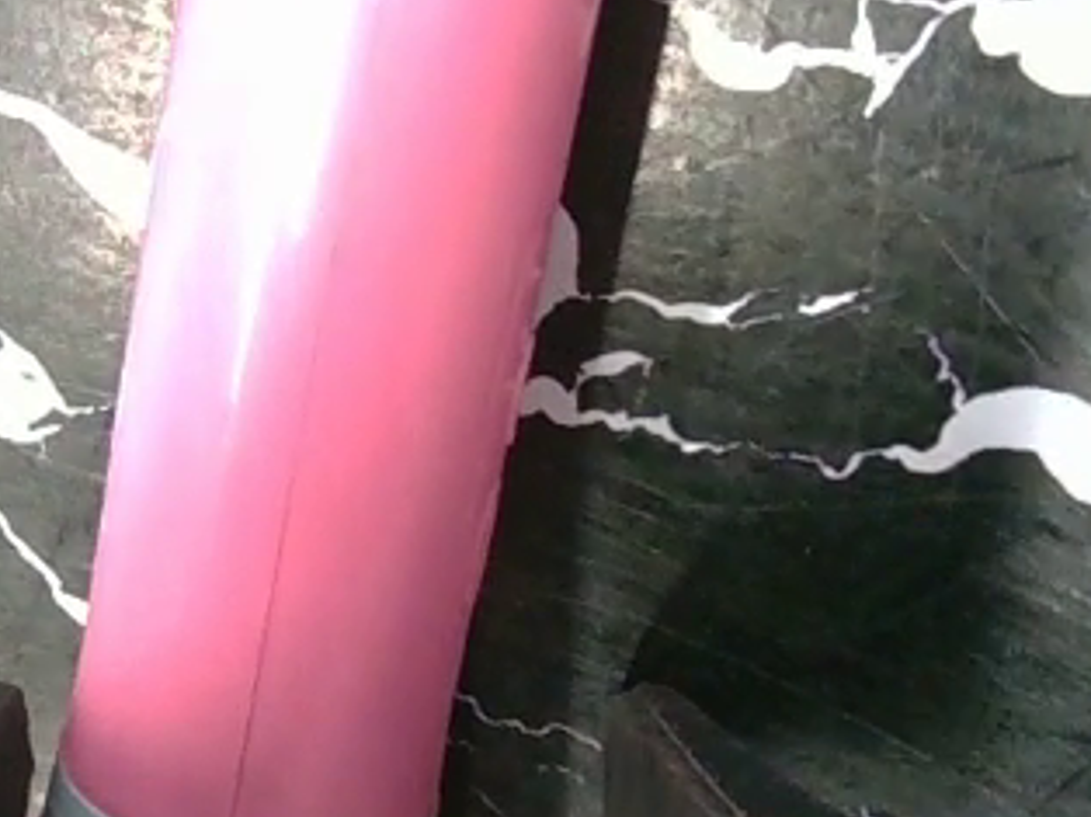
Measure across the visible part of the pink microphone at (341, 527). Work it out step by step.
Actual size ≈ 3.3 cm
Edges: (108, 488), (484, 552)
Size in the image = √((484 − 108)² + (552 − 488)²) = 381 px
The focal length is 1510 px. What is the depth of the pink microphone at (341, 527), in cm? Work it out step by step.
Depth = focal length × actual size / size in the image = 1510 × 3.3 / 381 = 13.1 cm
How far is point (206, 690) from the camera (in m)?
0.126
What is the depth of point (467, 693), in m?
0.157
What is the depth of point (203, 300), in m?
0.119
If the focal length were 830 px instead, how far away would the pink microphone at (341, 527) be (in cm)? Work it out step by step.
Depth = focal length × actual size / size in the image = 830 × 3.3 / 381 = 7.2 cm
